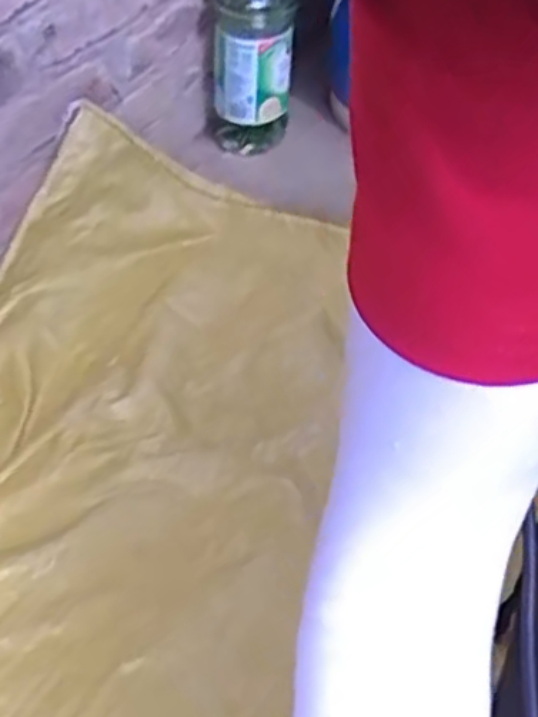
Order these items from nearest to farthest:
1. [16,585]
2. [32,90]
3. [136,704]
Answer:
[136,704], [16,585], [32,90]

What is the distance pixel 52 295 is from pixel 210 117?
381 mm

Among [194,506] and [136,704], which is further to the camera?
[194,506]

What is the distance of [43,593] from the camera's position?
2.032 feet

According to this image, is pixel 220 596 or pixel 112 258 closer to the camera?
pixel 220 596

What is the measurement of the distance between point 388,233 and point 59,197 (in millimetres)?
650

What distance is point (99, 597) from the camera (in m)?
0.622

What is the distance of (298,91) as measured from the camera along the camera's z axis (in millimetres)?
1078

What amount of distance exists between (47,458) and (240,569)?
186 mm

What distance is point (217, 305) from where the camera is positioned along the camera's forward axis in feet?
2.793

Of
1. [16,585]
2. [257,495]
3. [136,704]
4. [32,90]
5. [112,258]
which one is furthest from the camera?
[112,258]

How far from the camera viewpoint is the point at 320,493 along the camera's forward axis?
686mm

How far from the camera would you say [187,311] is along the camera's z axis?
0.838 meters

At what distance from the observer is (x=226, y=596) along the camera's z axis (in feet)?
2.041

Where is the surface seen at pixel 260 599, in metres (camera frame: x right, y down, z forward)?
(-0.006, 0.181, 0.617)

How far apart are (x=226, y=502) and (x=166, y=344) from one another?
18.8 centimetres

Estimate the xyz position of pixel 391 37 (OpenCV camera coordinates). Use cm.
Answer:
(3.0, -7.6, 20.5)

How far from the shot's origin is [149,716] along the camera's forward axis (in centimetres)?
55.7

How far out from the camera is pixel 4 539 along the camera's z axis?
65.7cm

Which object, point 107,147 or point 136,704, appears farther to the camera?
point 107,147

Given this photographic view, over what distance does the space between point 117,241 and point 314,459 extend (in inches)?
13.07

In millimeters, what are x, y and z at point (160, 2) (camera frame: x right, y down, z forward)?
(-111, -369, 922)

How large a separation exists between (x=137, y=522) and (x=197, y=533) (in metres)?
0.048
